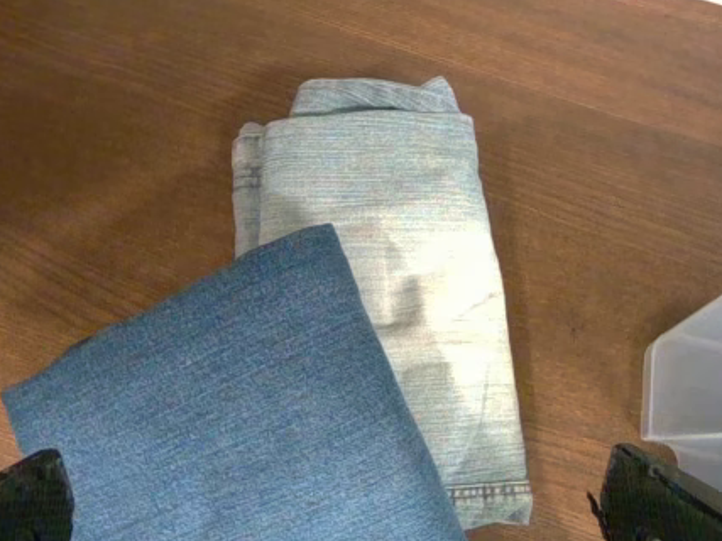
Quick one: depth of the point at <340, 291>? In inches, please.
10 in
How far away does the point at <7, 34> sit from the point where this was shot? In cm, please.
40 cm
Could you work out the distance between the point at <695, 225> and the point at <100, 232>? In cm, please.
40 cm
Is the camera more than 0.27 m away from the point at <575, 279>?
yep
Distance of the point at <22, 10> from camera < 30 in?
yep
